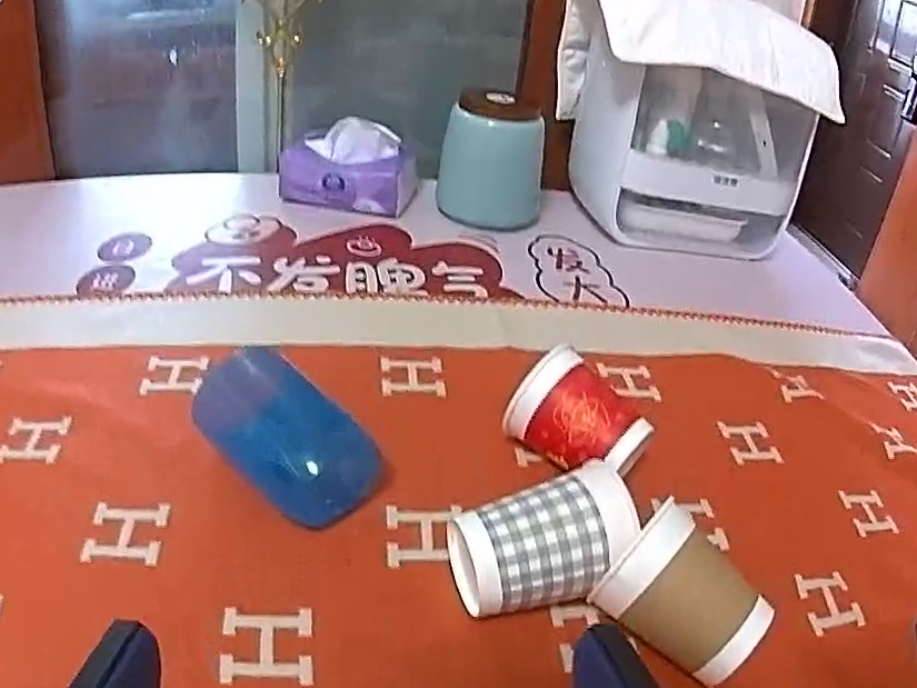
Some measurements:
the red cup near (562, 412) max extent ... 9 centimeters.
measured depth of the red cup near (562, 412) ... 41 centimeters.
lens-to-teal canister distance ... 67 centimeters.
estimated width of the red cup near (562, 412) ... 6 centimeters.
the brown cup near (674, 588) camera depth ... 31 centimeters.
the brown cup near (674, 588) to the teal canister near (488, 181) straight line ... 50 centimeters.
